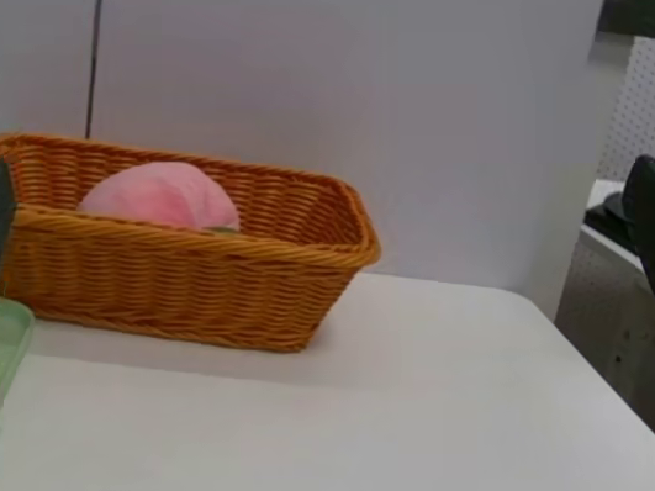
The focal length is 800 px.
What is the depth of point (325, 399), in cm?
48.9
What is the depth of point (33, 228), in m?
0.483
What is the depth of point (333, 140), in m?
0.675
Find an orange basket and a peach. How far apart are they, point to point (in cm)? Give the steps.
Orange basket: at (179, 274), depth: about 50.3 cm
Peach: at (158, 195), depth: about 53.3 cm
Gap in the image plane: about 5.3 cm
Depth gap = 53.3 - 50.3 = 3.0 cm
Distance = sqrt(gap in the image plane^2 + depth gap^2) = sqrt(5.3^2 + 3.0^2) = 6.1 cm
